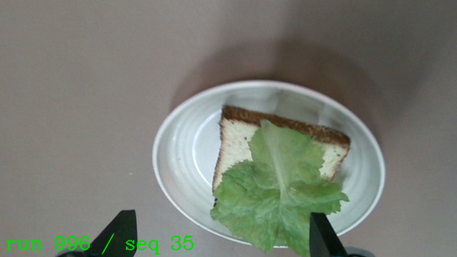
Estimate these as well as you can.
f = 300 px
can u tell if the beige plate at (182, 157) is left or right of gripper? left
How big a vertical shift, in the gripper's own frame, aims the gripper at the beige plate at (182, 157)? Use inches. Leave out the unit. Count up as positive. +0.2
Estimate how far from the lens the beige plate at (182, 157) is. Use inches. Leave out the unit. 10.7
